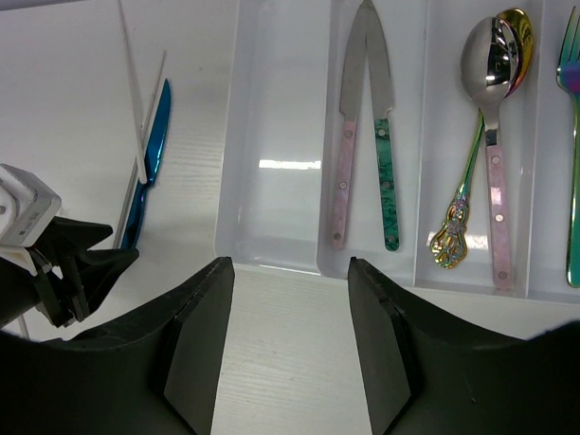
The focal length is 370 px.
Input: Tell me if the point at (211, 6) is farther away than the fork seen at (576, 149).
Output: yes
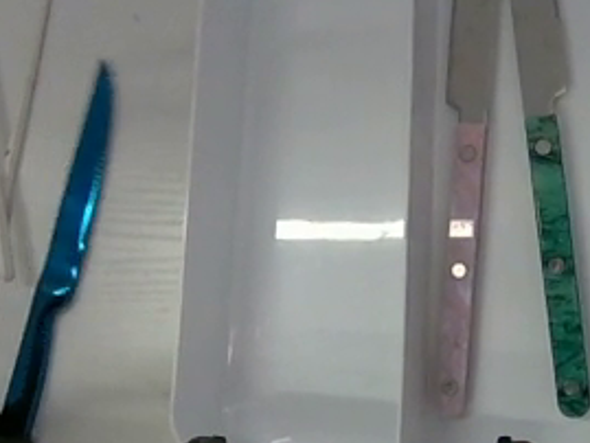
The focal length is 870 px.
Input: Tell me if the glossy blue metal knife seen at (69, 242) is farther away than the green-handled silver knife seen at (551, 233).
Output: yes
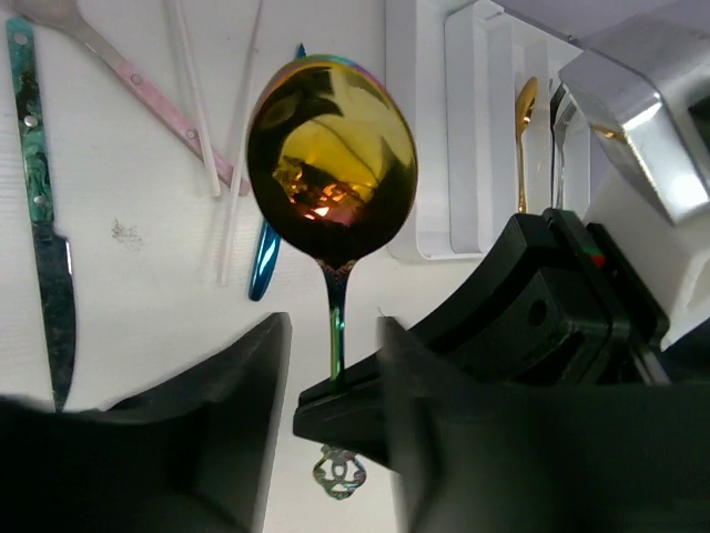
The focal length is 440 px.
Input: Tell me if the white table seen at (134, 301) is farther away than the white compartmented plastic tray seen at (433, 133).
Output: no
